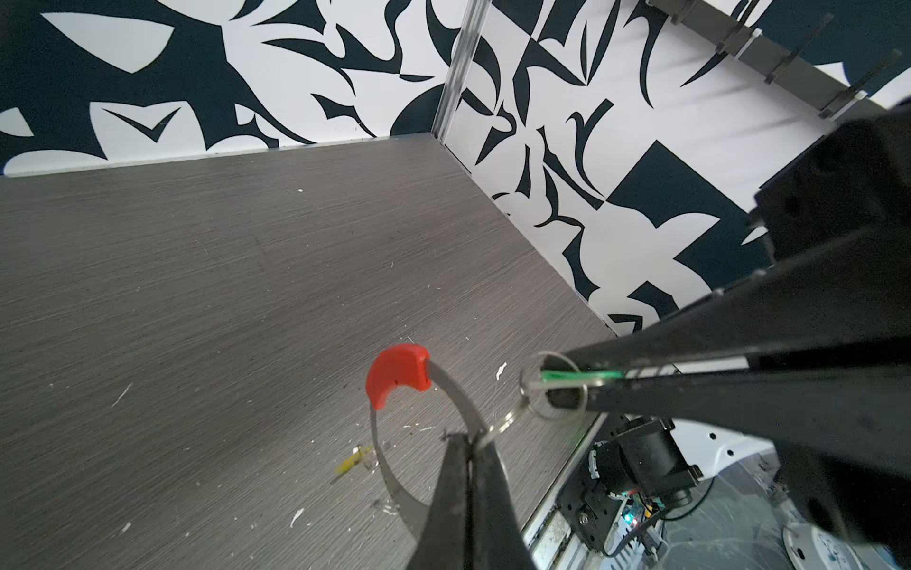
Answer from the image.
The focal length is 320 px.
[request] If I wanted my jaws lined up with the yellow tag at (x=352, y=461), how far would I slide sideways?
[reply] left by 5.1 inches
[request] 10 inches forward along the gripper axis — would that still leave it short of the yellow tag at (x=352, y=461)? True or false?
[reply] false
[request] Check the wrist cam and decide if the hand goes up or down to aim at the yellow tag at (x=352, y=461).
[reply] down
